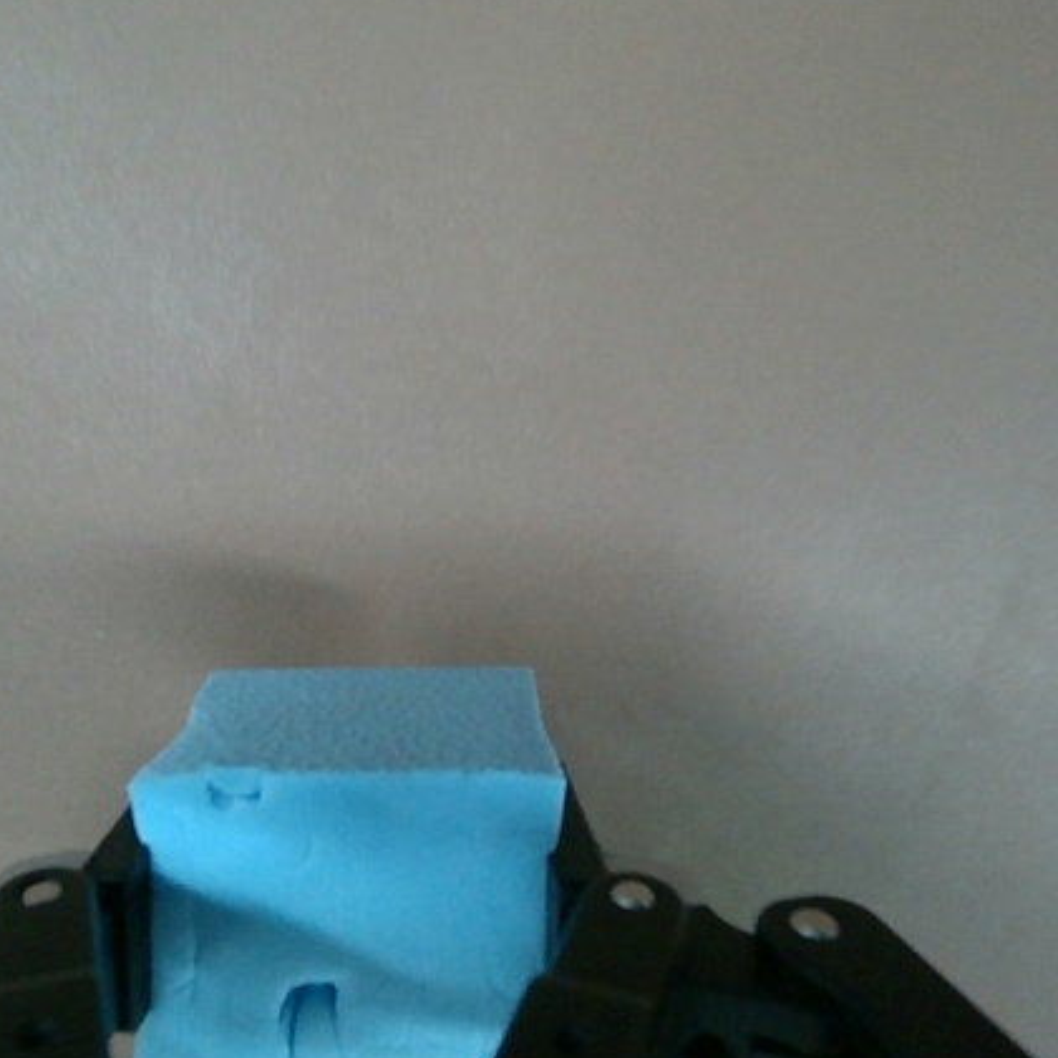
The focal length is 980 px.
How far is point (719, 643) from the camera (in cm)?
23.4
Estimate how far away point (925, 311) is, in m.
0.235
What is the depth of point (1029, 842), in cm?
24.1
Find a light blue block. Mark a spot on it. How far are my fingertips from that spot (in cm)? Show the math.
Where the fingertips would meet: at (362, 848), depth ≈ 16.4 cm
Light blue block: at (351, 827), depth ≈ 12.2 cm
Ahead = object depth - fingertip depth = 12.2 - 16.4 = -4.2 cm
Right of the fingertips ≈ 0.1 cm
Down from the fingertips ≈ -1.9 cm
Straight-line distance = sqrt(ahead^2 + right^2 + down^2) = sqrt((-4.2)^2 + 0.1^2 + (-1.9)^2) = 4.6 cm
